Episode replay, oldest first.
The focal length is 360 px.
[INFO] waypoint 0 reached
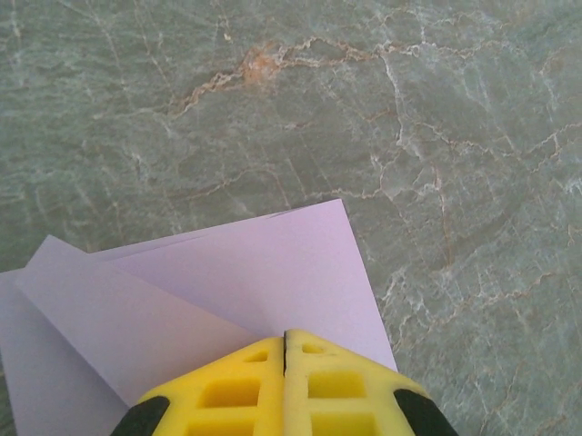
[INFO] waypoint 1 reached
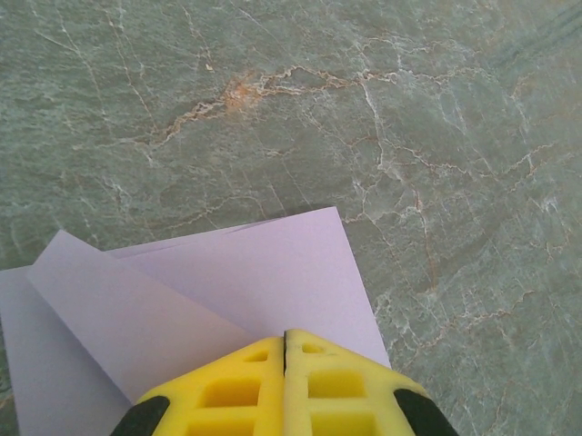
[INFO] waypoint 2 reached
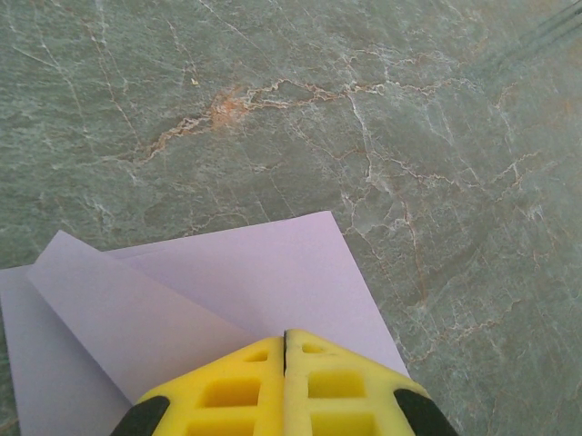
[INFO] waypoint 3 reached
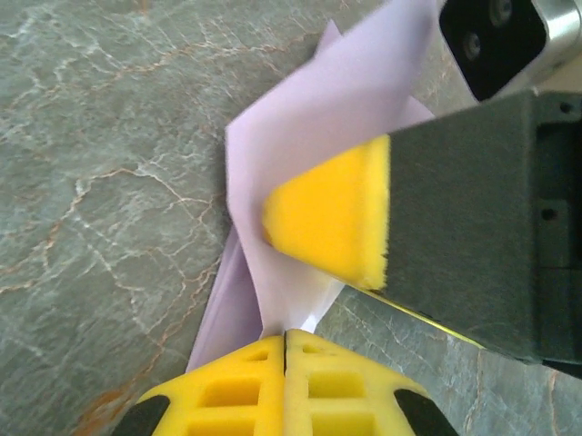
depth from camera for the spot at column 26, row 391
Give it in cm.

roughly 6.9cm

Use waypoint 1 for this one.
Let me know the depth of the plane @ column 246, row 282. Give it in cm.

roughly 9.8cm

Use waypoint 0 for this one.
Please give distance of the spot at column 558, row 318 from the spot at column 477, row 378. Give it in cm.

roughly 7.3cm

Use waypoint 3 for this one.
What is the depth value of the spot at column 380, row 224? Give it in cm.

roughly 7.6cm

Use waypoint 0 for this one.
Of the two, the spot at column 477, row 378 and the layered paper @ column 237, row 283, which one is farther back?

the spot at column 477, row 378

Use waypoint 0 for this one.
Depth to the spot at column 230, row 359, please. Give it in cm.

roughly 7.6cm

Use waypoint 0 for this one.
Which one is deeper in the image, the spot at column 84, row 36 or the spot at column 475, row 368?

the spot at column 475, row 368

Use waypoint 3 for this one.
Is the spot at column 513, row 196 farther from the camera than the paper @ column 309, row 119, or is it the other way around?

the paper @ column 309, row 119

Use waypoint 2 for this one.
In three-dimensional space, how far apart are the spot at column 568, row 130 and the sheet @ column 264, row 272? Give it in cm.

roughly 34.5cm

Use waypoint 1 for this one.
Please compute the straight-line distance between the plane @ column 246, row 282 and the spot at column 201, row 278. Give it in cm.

roughly 1.2cm

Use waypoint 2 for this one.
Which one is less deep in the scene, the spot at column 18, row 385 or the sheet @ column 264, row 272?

the spot at column 18, row 385

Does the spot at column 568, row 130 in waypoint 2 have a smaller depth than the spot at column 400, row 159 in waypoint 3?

no

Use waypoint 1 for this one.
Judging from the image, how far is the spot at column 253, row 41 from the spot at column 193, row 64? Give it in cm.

roughly 2.8cm

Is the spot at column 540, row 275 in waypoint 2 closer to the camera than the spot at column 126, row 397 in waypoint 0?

no

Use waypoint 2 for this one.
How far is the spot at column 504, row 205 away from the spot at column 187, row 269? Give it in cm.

roughly 18.8cm

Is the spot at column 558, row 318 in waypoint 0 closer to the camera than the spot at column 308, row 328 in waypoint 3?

no

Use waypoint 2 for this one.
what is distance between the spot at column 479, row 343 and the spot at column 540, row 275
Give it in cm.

roughly 8.3cm

